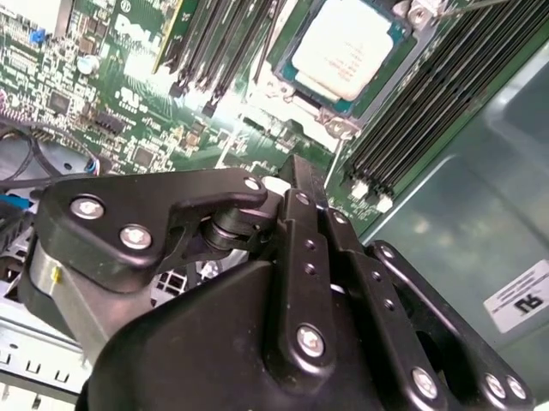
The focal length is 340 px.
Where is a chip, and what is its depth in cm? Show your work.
Location: (60, 103)
Endpoints: (49, 99), (68, 108)
Size in the image = √((68 - 49)² + (108 - 99)²) = 21 px
Real size ≈ 1.2 cm
Distance from the camera = focal length · real size / size in the image = 340 · 1.2 / 21 = 19.4 cm
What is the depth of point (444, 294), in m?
0.166
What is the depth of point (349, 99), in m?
0.194
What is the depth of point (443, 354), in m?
0.095
